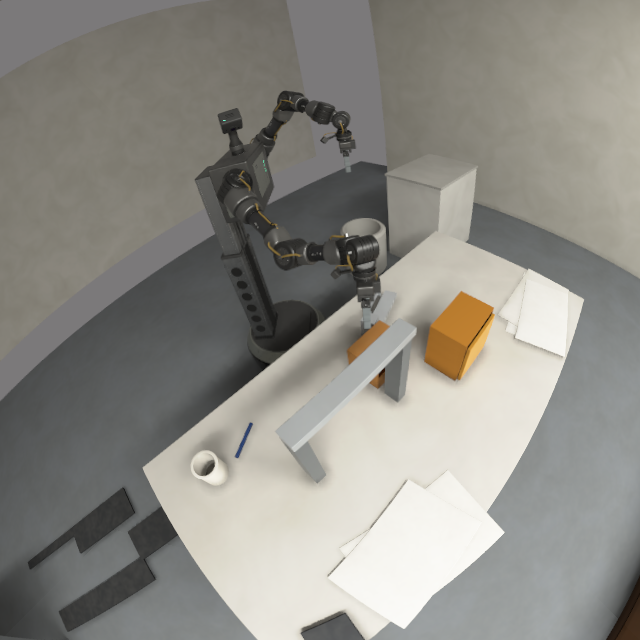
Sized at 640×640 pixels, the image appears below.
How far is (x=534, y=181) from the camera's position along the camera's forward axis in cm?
256.5

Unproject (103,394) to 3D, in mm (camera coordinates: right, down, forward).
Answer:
(-1877, 646, 2164)

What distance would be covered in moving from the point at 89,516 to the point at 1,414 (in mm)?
2330

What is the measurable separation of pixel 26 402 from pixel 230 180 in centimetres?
343.3

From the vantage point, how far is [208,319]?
2588 mm

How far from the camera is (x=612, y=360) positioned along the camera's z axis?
1588 millimetres

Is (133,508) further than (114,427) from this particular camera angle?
No

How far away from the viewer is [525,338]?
1063 mm

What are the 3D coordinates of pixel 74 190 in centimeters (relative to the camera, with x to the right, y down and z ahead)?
(-322.5, -170.1, 289.4)

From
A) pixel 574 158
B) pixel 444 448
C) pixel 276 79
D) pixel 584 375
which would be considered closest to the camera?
pixel 444 448

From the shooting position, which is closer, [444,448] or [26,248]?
[444,448]

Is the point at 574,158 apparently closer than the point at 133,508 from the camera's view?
No

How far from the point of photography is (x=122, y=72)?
97.95 inches

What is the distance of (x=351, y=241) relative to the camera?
79.0 centimetres

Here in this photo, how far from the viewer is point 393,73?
2906 millimetres

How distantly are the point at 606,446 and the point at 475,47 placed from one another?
3701 mm

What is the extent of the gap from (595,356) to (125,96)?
225.55 inches

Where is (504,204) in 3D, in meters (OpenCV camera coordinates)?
(2.197, -1.375, 3.042)

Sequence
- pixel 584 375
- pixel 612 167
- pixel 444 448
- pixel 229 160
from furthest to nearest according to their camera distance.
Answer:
pixel 612 167, pixel 584 375, pixel 229 160, pixel 444 448

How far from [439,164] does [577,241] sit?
1908 millimetres

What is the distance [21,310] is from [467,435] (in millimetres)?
5174

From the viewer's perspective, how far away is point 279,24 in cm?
340.1

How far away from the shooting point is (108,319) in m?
2.89
